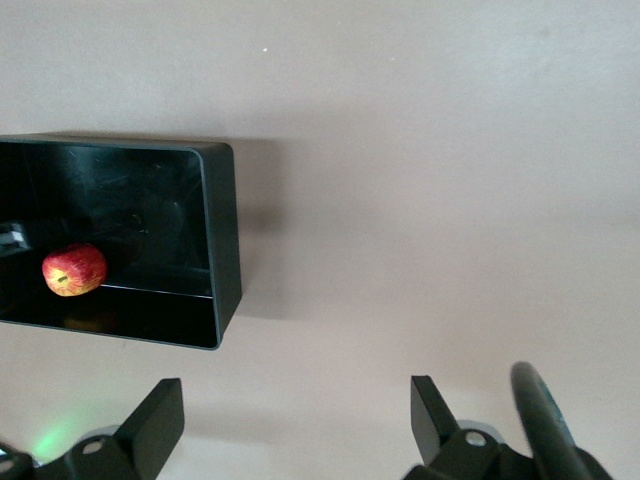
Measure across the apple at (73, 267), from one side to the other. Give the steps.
Real span: about 6.3 cm
Edges: (66, 248), (84, 293)
Span in the image = sqrt((84 - 66)^2 + (293 - 248)^2) = 48 px
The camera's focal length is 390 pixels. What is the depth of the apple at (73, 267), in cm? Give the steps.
Distance from the camera = focal length * real span / span in the image = 390 * 6.3 / 48 = 51.2 cm
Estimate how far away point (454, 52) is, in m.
0.399
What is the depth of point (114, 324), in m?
0.489
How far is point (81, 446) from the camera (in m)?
0.102
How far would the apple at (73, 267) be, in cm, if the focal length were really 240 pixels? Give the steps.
Distance from the camera = focal length * real span / span in the image = 240 * 6.3 / 48 = 31.5 cm
